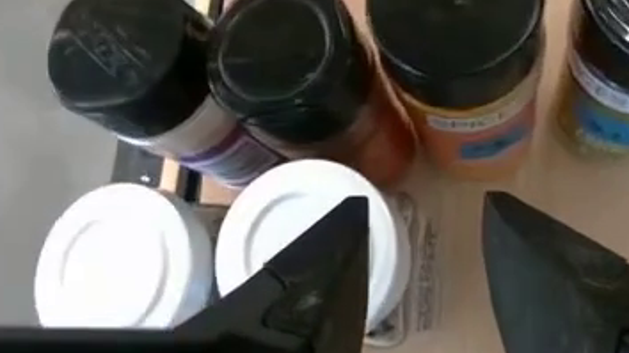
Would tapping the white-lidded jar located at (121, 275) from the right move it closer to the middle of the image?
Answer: no
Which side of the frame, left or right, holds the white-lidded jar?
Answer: left
